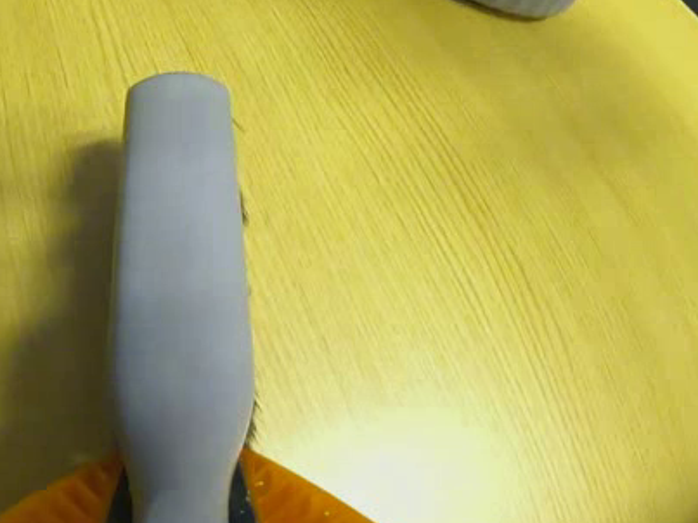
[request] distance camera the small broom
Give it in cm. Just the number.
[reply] 11.9
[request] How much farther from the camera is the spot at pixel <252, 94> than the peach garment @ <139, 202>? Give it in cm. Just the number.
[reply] not in this picture
